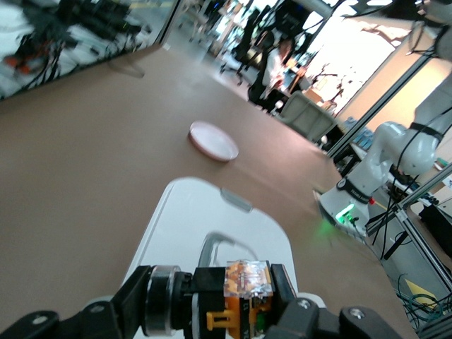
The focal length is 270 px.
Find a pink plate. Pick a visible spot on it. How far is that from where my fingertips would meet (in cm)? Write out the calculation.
Where the fingertips would meet: pixel (211, 276), depth ≈ 16.4 cm
Pink plate: pixel (209, 139), depth ≈ 93.1 cm
Ahead = object depth − fingertip depth = 93.1 − 16.4 = 76.7 cm
Right of the fingertips ≈ -5.4 cm
Down from the fingertips ≈ -17.5 cm
Total distance = √(ahead² + right² + down²) = √(76.7² + (-5.4)² + (-17.5)²) = 78.9 cm
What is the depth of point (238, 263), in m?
0.152
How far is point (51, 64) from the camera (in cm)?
74.8
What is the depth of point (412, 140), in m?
0.863
